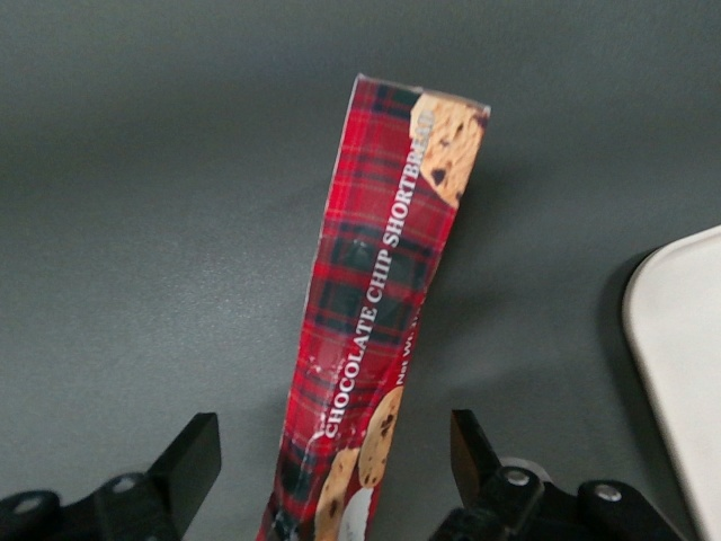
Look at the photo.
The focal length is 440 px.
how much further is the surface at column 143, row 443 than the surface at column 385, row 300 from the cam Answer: 84 millimetres
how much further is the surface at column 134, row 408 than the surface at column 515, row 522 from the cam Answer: 120 millimetres
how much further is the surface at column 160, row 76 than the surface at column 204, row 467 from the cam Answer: 75 millimetres
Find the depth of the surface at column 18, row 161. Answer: 210 millimetres
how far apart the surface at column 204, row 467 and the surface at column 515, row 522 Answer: 95 millimetres
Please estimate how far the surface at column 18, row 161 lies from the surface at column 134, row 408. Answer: 132 millimetres
